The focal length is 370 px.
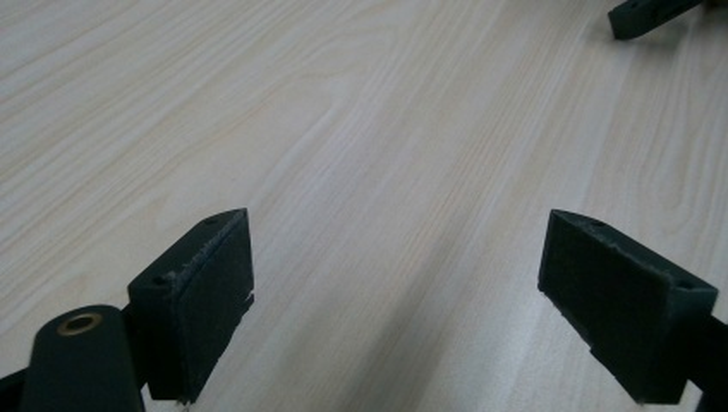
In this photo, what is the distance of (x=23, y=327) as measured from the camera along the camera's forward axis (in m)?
0.128

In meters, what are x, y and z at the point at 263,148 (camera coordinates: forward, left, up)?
(0.170, 0.046, 0.026)

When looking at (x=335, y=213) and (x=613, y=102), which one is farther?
(x=613, y=102)

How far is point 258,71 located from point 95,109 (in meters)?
0.079

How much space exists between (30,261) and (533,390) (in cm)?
19.0

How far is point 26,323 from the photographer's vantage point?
129 mm

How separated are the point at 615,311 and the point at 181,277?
8.2cm

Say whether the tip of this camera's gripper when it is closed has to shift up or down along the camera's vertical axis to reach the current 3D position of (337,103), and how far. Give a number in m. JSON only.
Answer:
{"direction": "up", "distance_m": 0.058}

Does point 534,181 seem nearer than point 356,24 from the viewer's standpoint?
Yes

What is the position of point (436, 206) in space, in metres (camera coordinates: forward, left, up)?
(0.161, -0.031, 0.000)

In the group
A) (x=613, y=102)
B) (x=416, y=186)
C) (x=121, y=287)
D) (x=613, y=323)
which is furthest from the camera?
(x=613, y=102)

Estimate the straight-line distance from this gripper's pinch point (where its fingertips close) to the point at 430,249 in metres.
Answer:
0.043

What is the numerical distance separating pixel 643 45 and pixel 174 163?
270 mm

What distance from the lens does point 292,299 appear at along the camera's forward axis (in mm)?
138

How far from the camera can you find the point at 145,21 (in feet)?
0.678

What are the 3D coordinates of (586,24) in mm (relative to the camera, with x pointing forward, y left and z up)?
(230, -138, 113)

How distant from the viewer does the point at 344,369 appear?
0.420 ft

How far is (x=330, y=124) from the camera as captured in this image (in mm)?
179

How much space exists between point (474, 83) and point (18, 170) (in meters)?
0.216

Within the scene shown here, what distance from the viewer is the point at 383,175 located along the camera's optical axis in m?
0.167

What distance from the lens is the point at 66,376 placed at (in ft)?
0.164

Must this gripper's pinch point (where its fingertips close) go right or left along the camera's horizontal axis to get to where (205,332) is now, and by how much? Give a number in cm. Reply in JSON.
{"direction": "left", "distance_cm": 4.0}

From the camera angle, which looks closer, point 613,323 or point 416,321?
point 613,323

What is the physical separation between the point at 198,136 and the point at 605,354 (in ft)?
0.556

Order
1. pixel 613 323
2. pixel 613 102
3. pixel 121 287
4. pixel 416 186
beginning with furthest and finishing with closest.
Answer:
pixel 613 102
pixel 416 186
pixel 121 287
pixel 613 323

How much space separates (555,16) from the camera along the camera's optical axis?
232 millimetres

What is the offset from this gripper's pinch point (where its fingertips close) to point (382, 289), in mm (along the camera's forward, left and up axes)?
(29, 3, -24)
